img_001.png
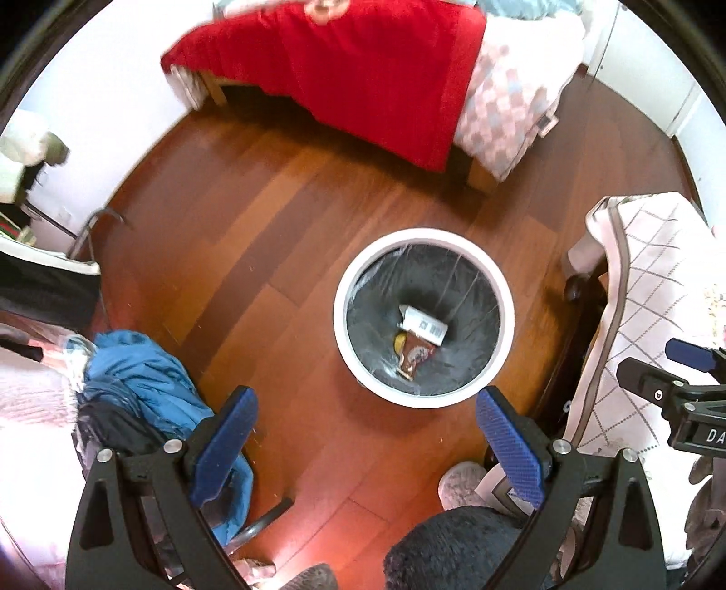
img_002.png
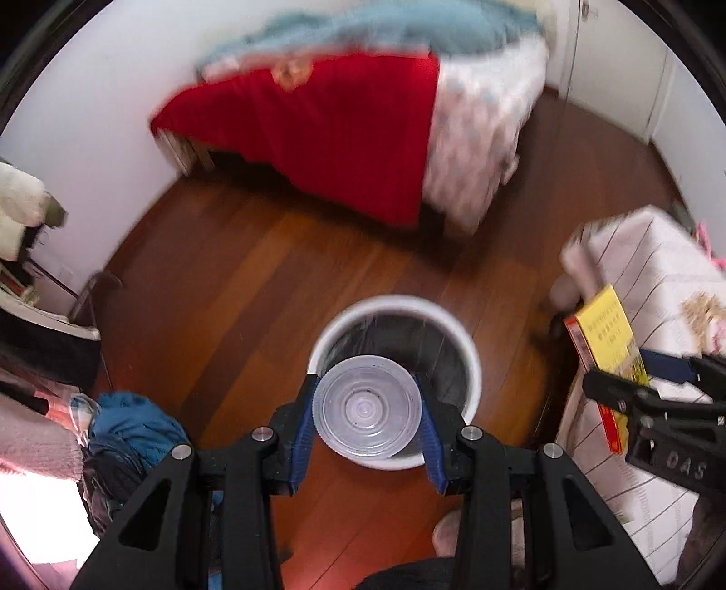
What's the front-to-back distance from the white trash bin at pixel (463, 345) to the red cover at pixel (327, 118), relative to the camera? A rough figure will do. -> Approx. 179 millimeters.
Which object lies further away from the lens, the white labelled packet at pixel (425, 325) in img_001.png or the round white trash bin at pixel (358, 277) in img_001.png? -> The white labelled packet.
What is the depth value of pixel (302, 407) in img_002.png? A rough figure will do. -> Approx. 94 millimeters.
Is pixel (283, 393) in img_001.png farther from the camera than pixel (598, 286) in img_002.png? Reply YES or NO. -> YES.
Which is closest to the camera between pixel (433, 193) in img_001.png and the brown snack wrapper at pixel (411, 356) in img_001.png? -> The brown snack wrapper at pixel (411, 356) in img_001.png.
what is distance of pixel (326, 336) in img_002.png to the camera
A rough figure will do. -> Approx. 410 millimeters.
